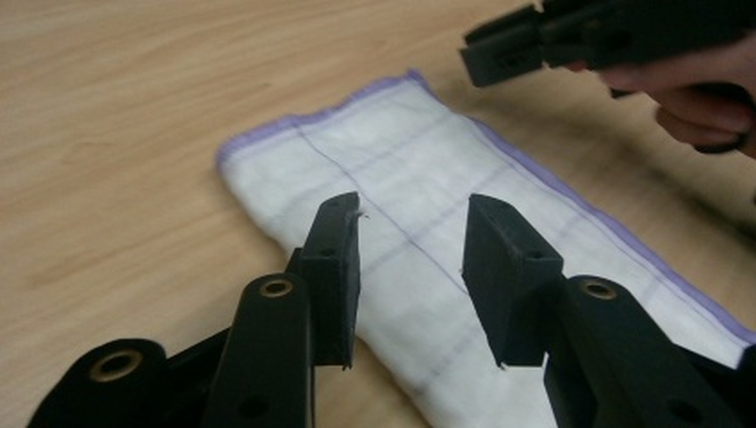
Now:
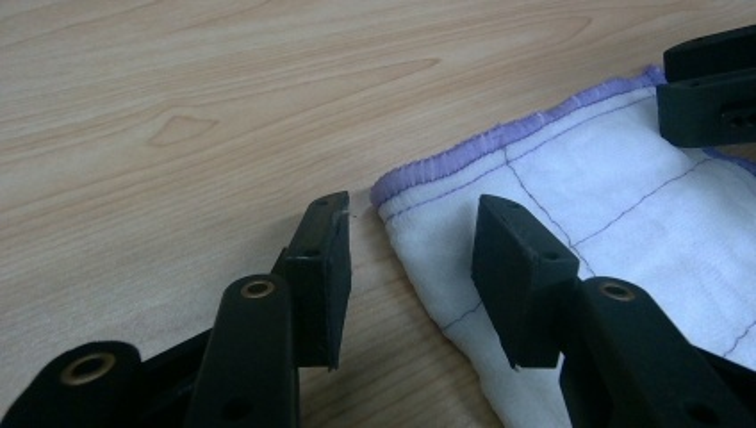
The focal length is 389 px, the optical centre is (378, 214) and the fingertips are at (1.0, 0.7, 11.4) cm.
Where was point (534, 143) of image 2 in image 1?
[321, 124]
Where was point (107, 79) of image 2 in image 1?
[26, 126]
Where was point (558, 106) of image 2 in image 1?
[340, 101]
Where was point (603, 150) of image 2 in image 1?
[369, 124]
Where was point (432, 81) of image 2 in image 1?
[264, 98]
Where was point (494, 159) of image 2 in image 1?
[290, 133]
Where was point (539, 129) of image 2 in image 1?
[325, 116]
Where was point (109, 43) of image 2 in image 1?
[22, 103]
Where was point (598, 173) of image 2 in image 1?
[364, 137]
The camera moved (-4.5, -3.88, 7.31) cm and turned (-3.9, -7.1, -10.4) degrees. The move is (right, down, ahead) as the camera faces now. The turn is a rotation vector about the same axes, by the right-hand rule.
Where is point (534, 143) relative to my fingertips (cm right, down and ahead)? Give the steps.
In image 1: (321, 124)
Lens distortion: small
Corrected for the turn = (321, 124) rotated by (3.9, 7.1, 10.4) degrees = (388, 92)
Disparity in x = 388 - 534 = -146 px
Pixels from centre = 388 - 378 = 10 px
Depth = (focal length * move right - pixels from centre * move ahead) / disparity = (389 * (-4.5) - 10 * 7.31) / (-146) = (-1750.5 - 73.1) / (-146) = -1823.6 / (-146) = 12.5 cm
Right of the camera = (x - centre x) * depth / focal length = (534 - 378) * 12.5 / 389 = 5.0 cm
Down from the camera = (y - centre y) * depth / focal length = (143 - 214) * 12.5 / 389 = -2.3 cm
Offset = (right, down, depth) - fingertips = (5.0, -2.3, 12.5) - (1.0, 0.7, 11.4) = (4.0, -3.0, 1.1) cm
Between the fingers? no
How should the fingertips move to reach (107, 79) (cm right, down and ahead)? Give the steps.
In image 1: (26, 126)
Lens distortion: small
Corrected for the turn = (26, 126) rotated by (3.9, 7.1, 10.4) degrees = (120, 53)
Disparity in y = 53 - 79 = -26 px
Pixels from centre = 53 - 214 = -161 px
Depth = (focal length * move down - pixels from centre * move ahead) / disparity = (389 * (-3.88) - (-161) * 7.31) / (-26) = (-1509.32 - (-1176.91)) / (-26) = -332.41 / (-26) = 12.8 cm
Right of the camera = (x - centre x) * depth / focal length = (107 - 378) * 12.8 / 389 = -8.9 cm
Down from the camera = (y - centre y) * depth / focal length = (79 - 214) * 12.8 / 389 = -4.4 cm
Offset = (right, down, depth) - fingertips = (-8.9, -4.4, 12.8) - (1.0, 0.7, 11.4) = (-9.9, -5.1, 1.4) cm
Between the fingers? no
